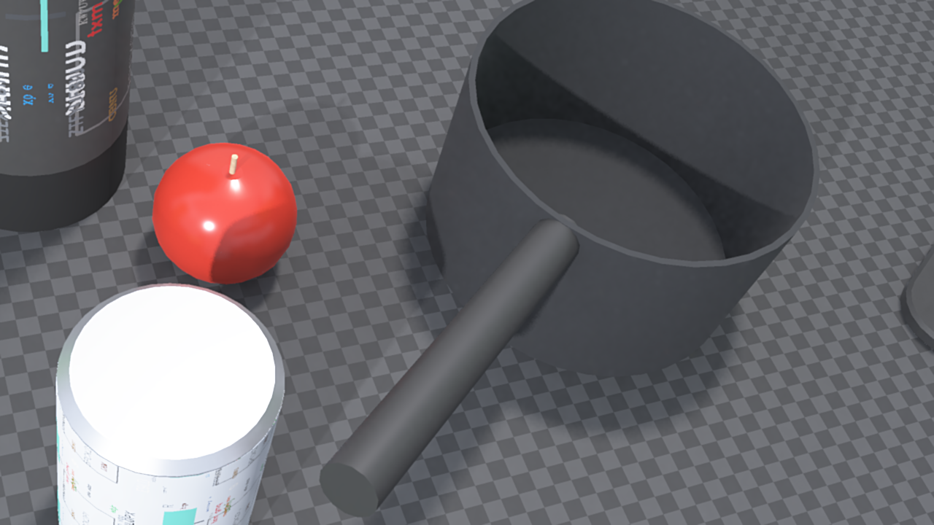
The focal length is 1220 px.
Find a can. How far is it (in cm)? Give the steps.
Pixel: (165, 410)
Edges: (56, 404), (281, 404)
Size in pixels = 281 - 56 = 225 px
True size ~ 7.1 cm
Distance from the camera = focal length * true size / size in pixels = 1220 * 7.1 / 225 = 38.5 cm
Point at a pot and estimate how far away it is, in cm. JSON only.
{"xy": [614, 160], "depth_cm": 66.5}
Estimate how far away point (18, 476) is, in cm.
48.1
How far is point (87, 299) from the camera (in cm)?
53.6
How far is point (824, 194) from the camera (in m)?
0.70
